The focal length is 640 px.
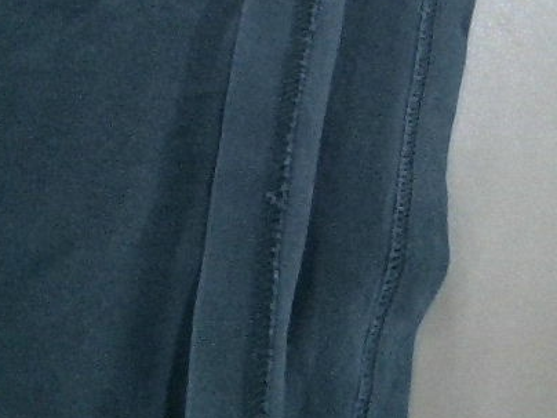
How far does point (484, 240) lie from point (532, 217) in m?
0.019

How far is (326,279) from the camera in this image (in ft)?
0.634

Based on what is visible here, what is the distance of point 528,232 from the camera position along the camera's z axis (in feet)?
0.695

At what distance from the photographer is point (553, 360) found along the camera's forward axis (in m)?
0.208

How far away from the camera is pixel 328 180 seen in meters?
0.197

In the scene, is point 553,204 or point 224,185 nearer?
point 224,185

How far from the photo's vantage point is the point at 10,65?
190 mm

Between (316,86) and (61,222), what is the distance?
0.285ft

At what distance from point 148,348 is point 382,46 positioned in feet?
0.390

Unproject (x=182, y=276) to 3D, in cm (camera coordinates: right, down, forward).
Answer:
(-2.8, 2.0, 18.8)

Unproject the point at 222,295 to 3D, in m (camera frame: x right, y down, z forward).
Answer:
(-0.016, 0.025, 0.189)

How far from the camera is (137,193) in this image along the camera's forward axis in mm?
188

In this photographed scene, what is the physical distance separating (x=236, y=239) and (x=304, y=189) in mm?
26

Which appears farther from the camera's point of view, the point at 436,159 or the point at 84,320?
the point at 436,159

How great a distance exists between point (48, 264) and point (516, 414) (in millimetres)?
152

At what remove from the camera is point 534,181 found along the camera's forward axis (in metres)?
0.214

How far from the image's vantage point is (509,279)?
21.0cm

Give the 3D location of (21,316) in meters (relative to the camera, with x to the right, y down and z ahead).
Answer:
(-0.073, 0.030, 0.185)

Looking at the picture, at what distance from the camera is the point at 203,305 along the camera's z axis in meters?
0.188
